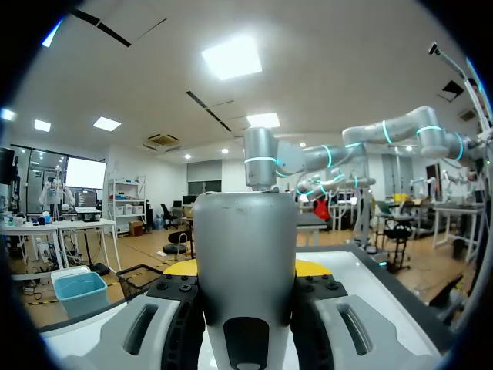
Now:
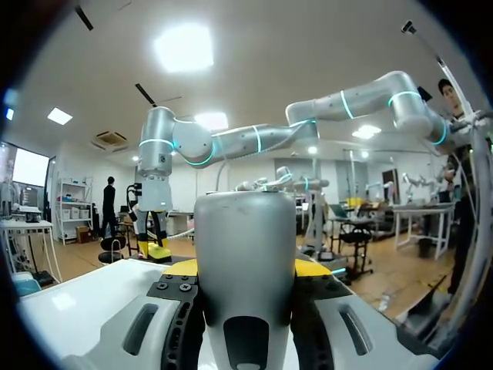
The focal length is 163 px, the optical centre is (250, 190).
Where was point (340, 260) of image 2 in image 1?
[383, 254]
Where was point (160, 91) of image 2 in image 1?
[213, 96]
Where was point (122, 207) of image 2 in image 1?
[175, 202]
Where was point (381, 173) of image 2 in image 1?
[425, 168]
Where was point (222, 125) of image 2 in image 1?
[274, 124]
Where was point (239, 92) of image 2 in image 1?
[289, 94]
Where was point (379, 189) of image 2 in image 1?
[422, 184]
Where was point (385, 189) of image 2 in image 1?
[428, 184]
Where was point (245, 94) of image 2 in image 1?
[294, 96]
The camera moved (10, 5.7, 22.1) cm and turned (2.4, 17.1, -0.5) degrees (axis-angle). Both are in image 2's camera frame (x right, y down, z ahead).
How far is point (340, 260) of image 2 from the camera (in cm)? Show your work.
Match in image 1: (383, 254)
Lens distortion: too large to triangulate
Estimated depth ~ 151.3 cm
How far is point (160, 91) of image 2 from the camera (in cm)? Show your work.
Match in image 1: (213, 96)
Lens distortion: too large to triangulate
Estimated depth ~ 182.7 cm
